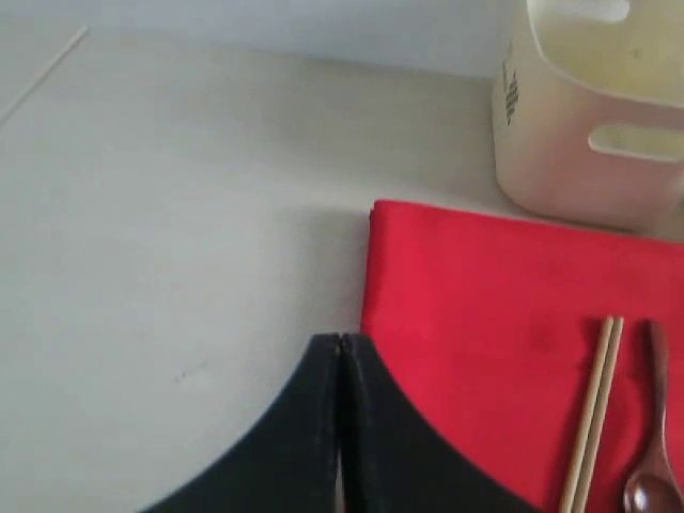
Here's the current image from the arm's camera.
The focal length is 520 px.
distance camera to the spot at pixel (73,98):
54.6 centimeters
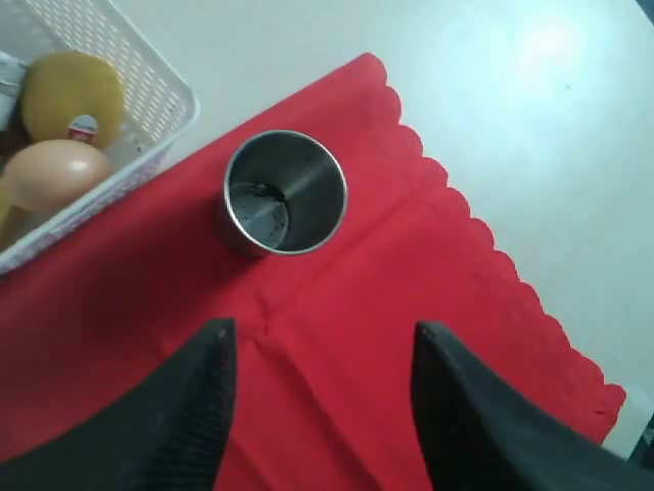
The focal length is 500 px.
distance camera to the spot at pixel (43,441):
28.8 centimeters
